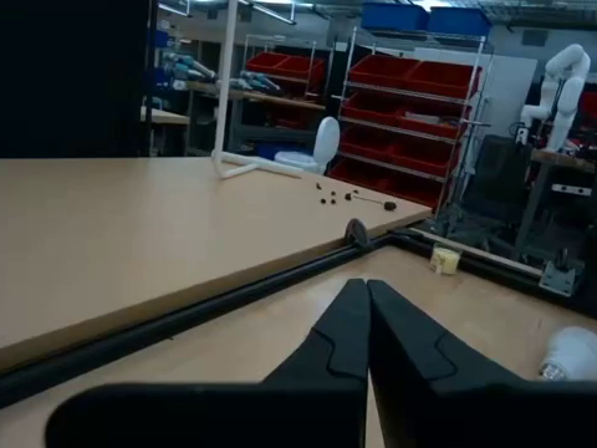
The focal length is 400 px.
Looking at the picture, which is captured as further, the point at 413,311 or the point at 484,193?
the point at 484,193

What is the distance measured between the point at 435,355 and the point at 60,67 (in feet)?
4.117

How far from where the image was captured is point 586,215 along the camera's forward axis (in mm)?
501

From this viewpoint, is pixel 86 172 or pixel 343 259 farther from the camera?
pixel 86 172

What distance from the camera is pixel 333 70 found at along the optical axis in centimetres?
376.6

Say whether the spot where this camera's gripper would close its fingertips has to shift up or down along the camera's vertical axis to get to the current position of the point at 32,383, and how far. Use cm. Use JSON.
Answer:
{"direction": "down", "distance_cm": 10.7}

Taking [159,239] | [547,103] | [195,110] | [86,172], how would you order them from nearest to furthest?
[159,239] < [86,172] < [547,103] < [195,110]

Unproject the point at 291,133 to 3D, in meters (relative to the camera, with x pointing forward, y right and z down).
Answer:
(3.479, -0.052, -0.772)

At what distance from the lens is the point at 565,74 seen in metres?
1.820

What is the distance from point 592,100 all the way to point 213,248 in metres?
2.991

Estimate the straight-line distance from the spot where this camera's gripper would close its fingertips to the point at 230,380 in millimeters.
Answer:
317

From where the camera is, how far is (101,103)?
3.757 feet

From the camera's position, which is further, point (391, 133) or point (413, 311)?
point (391, 133)

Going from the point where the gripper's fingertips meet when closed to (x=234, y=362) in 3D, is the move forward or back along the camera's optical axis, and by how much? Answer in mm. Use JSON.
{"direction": "forward", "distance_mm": 307}

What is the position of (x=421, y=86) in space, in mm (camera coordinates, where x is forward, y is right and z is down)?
(2970, 923, -1033)

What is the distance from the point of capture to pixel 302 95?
3908 millimetres

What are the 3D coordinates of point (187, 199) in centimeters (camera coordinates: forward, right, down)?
(90.1, -24.1, -5.3)

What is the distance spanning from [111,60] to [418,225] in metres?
0.952

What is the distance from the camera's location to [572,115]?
70.41 inches

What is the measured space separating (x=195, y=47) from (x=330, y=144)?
2.172m

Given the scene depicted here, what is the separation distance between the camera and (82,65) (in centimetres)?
109.4

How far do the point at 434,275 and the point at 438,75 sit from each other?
105.47 inches

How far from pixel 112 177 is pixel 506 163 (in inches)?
107.28

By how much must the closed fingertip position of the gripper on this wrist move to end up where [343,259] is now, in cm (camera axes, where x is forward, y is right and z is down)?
(57.7, 6.0, 4.1)

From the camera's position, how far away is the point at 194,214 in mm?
812

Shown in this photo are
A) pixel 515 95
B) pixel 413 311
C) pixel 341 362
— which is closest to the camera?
pixel 341 362

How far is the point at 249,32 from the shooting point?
4.751 meters
